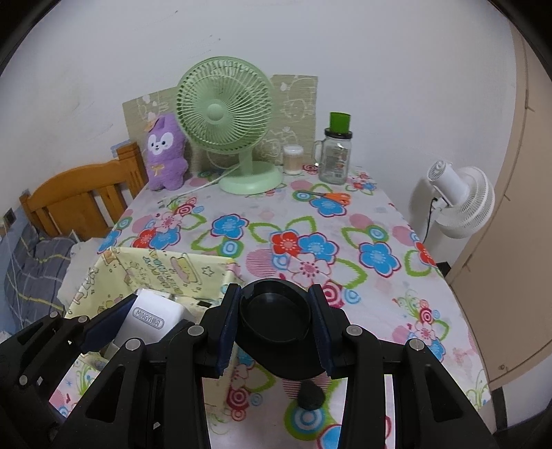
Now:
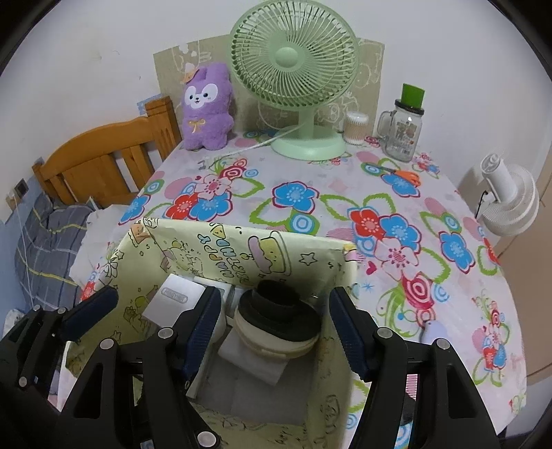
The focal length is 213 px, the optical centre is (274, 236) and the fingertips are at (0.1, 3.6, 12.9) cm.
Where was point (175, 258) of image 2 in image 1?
[134, 275]
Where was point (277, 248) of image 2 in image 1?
[187, 264]
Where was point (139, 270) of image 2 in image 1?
[109, 282]
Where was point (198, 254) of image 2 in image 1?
[146, 271]
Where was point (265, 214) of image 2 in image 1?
[203, 242]
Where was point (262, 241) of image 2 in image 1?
[178, 260]
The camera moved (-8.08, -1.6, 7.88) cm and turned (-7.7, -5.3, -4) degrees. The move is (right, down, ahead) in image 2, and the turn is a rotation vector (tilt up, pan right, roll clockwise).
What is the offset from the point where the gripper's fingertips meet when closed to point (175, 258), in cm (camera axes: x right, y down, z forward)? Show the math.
In image 1: (134, 275)
Lens distortion: too large to triangulate
Depth by eye ≈ 20.4 cm
Right of the camera ≈ -10.3 cm
Down from the camera ≈ 2.3 cm
Offset = (right, down, depth) − fingertips = (-10.3, 2.3, 20.4) − (0.1, 3.6, 12.9) = (-10.4, -1.3, 7.5) cm
Would the fingertips close on that exact spot? no
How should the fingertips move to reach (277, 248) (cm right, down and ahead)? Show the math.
In image 1: (187, 264)
Lens distortion: too large to triangulate
Depth by eye ≈ 15.9 cm
Right of the camera = (x − centre x) × depth ÷ focal length = (277 − 274) × 15.9 ÷ 213 = 0.2 cm
Down from the camera = (y − centre y) × depth ÷ focal length = (248 − 236) × 15.9 ÷ 213 = 0.9 cm
Offset = (right, down, depth) − fingertips = (0.2, 0.9, 15.9) − (0.1, 3.6, 12.9) = (0.1, -2.7, 3.0) cm
Would the fingertips close on that exact spot? no
